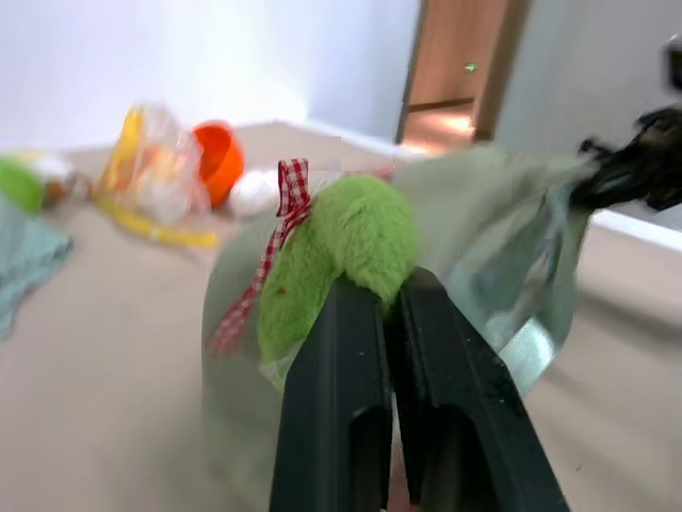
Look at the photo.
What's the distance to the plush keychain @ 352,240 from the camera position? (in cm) 8.7 centimeters or so.
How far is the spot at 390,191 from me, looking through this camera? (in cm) Its depth is about 9.8 centimeters.
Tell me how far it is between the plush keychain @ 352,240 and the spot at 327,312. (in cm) They're about 2.0 centimeters apart.
